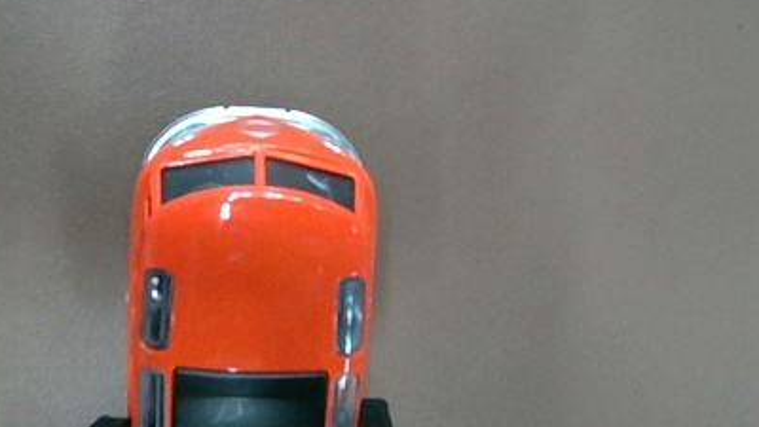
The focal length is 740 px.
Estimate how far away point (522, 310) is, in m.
0.183
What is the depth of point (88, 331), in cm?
17.4
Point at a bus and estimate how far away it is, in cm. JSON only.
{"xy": [251, 266], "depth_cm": 13.2}
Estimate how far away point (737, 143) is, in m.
0.183
